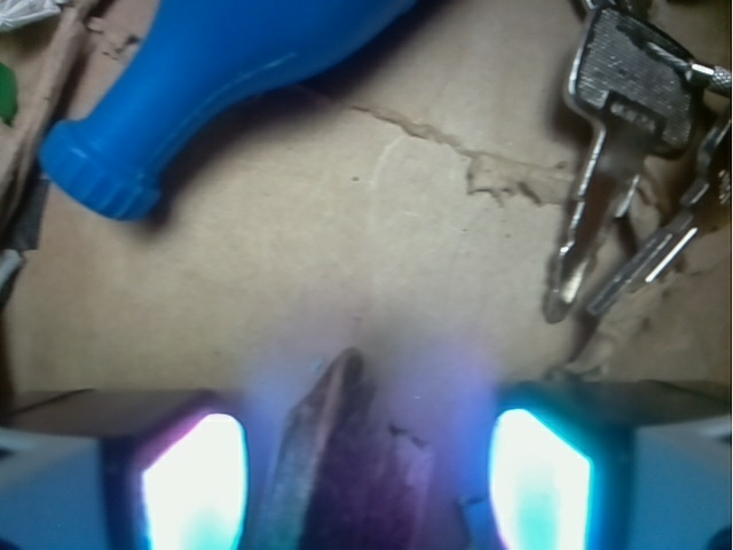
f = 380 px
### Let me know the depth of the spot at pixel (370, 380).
6.5 centimeters.

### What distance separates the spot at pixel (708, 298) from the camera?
6.0 centimeters.

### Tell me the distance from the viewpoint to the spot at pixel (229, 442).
6.7 centimeters.

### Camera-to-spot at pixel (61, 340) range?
6.8 centimeters.

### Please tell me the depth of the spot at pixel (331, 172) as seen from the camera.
6.7 centimeters.

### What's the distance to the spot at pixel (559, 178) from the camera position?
6.4 centimeters.

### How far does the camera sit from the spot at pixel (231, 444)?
6.7 centimeters.

